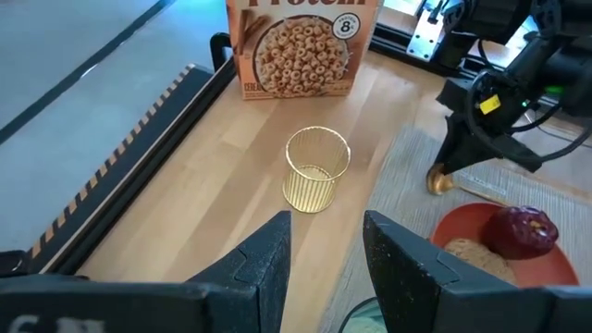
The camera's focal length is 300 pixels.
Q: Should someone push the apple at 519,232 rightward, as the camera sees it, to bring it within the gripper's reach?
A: No.
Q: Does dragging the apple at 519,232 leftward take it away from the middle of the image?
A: No.
